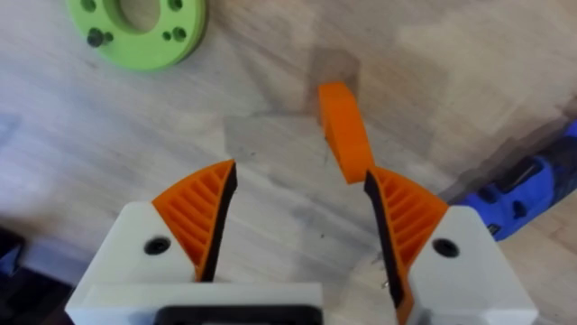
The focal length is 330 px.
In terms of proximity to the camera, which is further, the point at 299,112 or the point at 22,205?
the point at 22,205

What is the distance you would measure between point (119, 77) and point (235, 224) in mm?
163

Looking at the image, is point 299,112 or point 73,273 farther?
point 73,273

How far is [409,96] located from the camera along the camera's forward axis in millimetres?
261

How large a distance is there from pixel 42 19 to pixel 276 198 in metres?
0.226

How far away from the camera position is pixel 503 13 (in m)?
0.233

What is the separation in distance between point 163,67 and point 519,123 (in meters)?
0.284

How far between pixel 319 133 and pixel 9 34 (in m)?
0.245

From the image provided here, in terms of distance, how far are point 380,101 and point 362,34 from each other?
54mm

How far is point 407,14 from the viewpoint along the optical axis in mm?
234

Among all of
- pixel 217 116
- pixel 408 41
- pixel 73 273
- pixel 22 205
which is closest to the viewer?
pixel 408 41

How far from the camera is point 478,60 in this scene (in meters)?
0.249

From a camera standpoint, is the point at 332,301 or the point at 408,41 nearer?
the point at 408,41

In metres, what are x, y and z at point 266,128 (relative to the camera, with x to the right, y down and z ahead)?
(-0.022, -0.024, 0.276)

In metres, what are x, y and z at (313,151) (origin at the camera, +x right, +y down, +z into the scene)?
(0.018, -0.006, 0.284)

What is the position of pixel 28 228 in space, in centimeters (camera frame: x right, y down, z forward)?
(-26.0, 7.0, 32.5)

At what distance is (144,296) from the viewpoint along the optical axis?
98 millimetres

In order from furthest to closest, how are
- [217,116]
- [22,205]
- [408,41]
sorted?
[22,205] → [217,116] → [408,41]

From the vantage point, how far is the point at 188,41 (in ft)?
0.742

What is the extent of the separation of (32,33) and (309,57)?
20.6 centimetres

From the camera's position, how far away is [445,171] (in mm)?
292

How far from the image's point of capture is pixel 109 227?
0.324 meters

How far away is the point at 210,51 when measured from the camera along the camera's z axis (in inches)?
9.74
